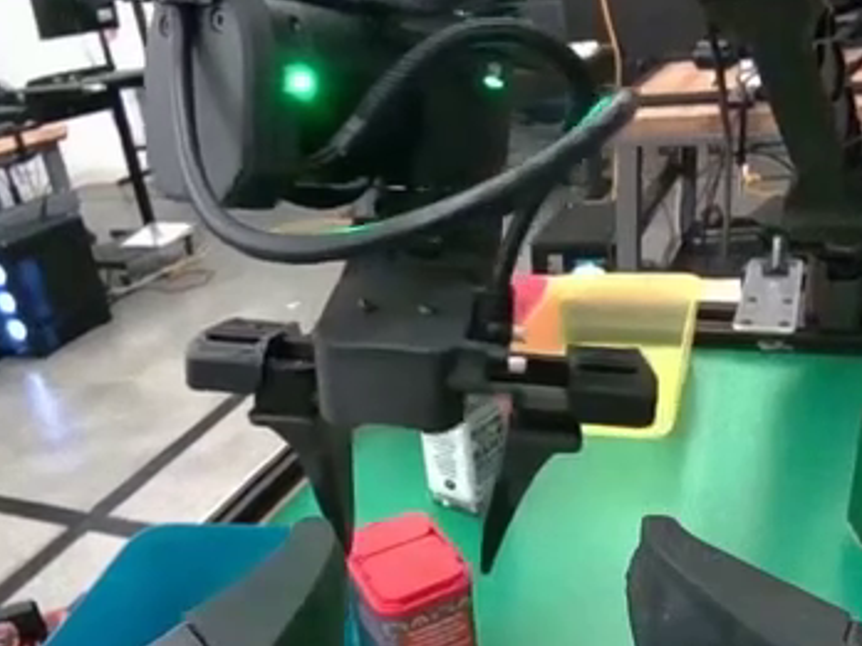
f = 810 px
Q: fingertips to the red lid at 407,565 under 590 mm? Answer yes or no.
A: yes
